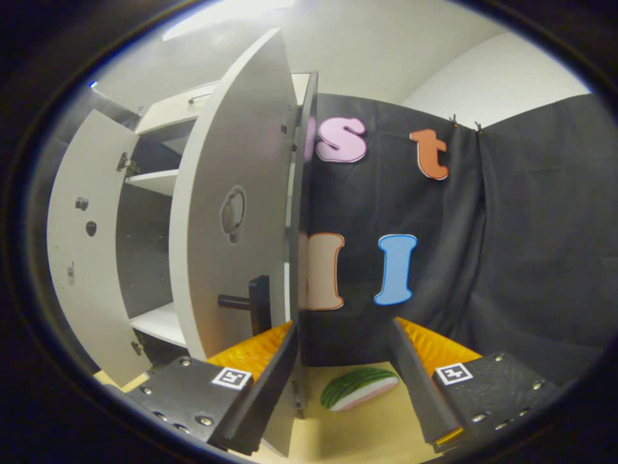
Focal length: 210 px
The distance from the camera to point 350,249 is 73 centimetres.
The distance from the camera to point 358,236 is 73 centimetres.
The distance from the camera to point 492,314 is 54 centimetres.
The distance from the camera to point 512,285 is 49 centimetres.
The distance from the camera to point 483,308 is 60 centimetres.
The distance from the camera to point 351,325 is 73 centimetres.
